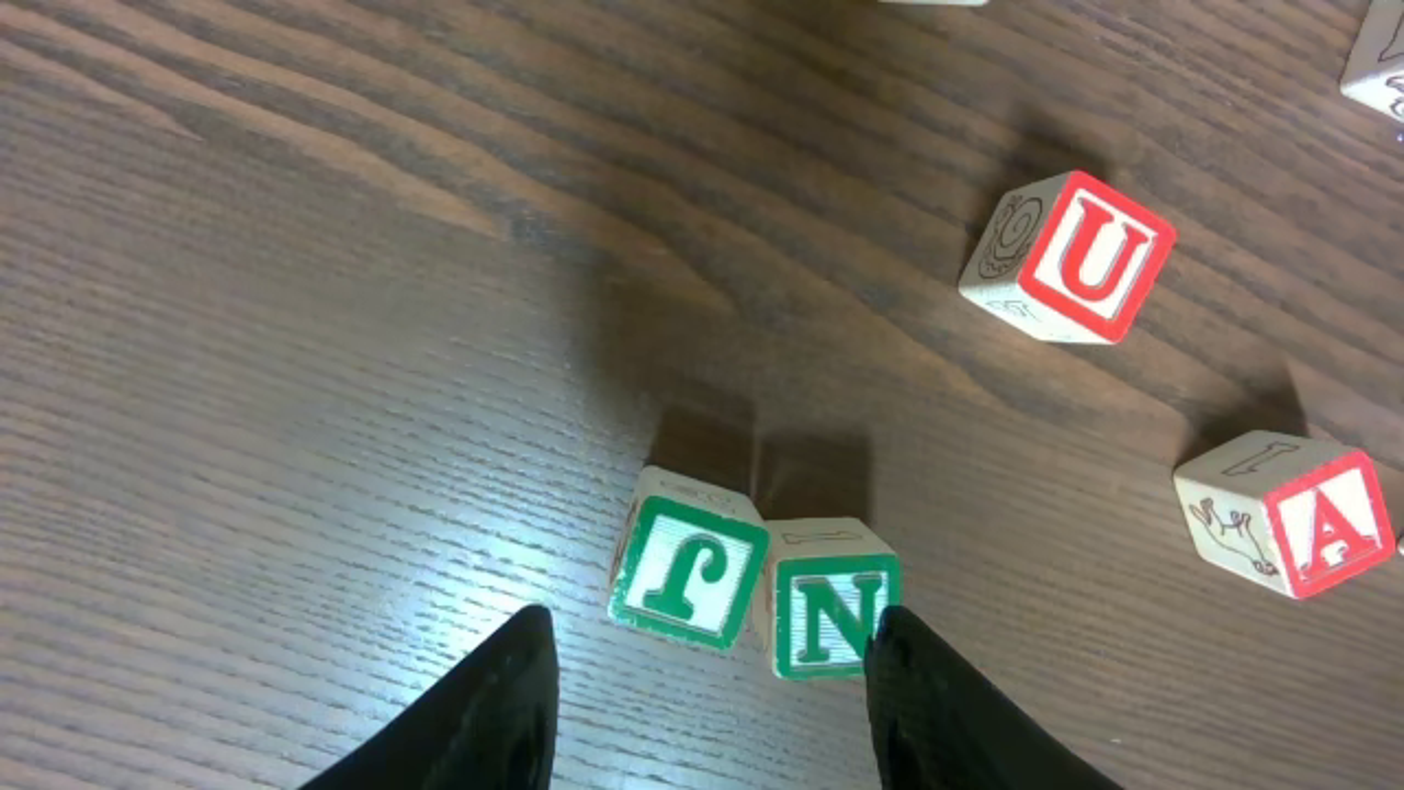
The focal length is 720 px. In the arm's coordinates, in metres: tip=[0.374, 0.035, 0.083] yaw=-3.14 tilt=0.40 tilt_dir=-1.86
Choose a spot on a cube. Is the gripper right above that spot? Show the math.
Cube: at (689, 556)
Where the gripper would land: (667, 529)
Gap right in the picture ≈ 0.005 m
Gap up in the picture ≈ -0.006 m
Picture right, in the arm's axes = (cos(yaw), sin(yaw)) = (cos(-3.14), sin(-3.14)) = (-1.000, -0.002)
Picture up, in the arm's axes = (-sin(yaw), cos(yaw)) = (0.002, -1.000)
Move = gap right × picture right + gap up × picture up = 0.005 × (-1.000, -0.002) + (-0.006) × (0.002, -1.000) = (-0.005, 0.006) m
Goal = tip + move = (0.374, 0.035) + (-0.005, 0.006) = (0.369, 0.041) m
Length of the move = √((-0.005)² + 0.006²) = 0.008 m
Lined up (within 0.02 m)? 0.008 < 0.02, so yes
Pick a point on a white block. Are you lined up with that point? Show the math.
White block: at (1367, 77)
Where the gripper would land: (667, 529)
Gap right in the picture ≈ 0.186 m
Gap up in the picture ≈ 0.113 m
Picture right, in the arm's axes = (cos(yaw), sin(yaw)) = (cos(-3.14), sin(-3.14)) = (-1.000, -0.002)
Picture up, in the arm's axes = (-sin(yaw), cos(yaw)) = (0.002, -1.000)
Move = gap right × picture right + gap up × picture up = 0.186 × (-1.000, -0.002) + 0.113 × (0.002, -1.000) = (-0.186, -0.113) m
Goal = tip + move = (0.374, 0.035) + (-0.186, -0.113) = (0.188, -0.078) m
Length of the move = √((-0.186)² + (-0.113)²) = 0.218 m
Lined up (within 0.02 m)? 0.218 ≥ 0.02, so no
